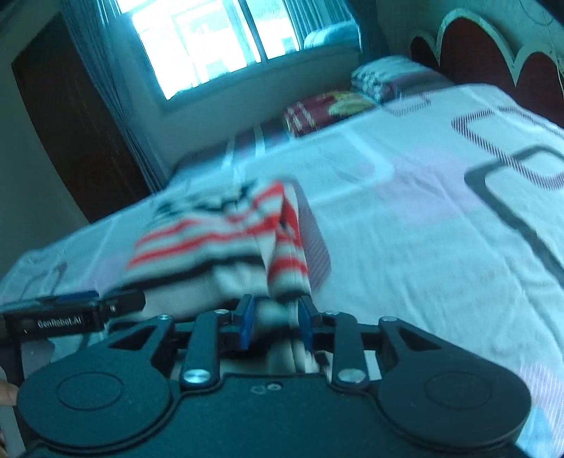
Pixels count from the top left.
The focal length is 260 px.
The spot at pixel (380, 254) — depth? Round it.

25 cm

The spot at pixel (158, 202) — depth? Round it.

55 cm

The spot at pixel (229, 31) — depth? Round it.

152 cm

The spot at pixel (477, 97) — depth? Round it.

40 cm

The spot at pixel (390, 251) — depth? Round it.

25 cm

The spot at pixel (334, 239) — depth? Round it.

29 cm

